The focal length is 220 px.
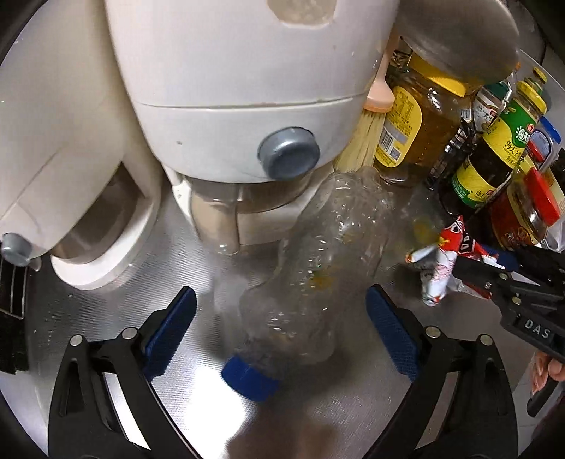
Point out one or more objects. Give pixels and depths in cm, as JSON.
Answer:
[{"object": "plastic bottle", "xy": [318, 275], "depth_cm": 10.3}, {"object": "steel counter", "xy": [113, 312], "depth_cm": 12.7}, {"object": "white dispenser", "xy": [230, 88], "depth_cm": 6.2}]

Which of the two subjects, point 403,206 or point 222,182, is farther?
point 403,206

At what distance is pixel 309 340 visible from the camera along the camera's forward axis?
0.298ft

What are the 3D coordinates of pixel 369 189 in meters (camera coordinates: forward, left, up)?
(0.129, -0.055, 0.024)

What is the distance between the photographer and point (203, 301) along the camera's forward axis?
143 millimetres

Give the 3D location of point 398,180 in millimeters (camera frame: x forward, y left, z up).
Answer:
(206, -124, 51)

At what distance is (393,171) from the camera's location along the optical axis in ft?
0.655

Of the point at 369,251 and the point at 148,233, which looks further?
the point at 148,233

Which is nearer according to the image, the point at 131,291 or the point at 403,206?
the point at 131,291

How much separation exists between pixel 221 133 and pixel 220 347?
12.9 cm

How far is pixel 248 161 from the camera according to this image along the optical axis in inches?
3.56

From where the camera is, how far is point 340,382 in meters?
0.118

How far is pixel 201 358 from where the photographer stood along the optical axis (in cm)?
12.1

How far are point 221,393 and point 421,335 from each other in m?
0.125

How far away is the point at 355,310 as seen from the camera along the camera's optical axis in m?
0.147

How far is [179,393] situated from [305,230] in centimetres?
14.1

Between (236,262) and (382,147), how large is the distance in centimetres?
17.6

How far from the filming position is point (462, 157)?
6.45 inches
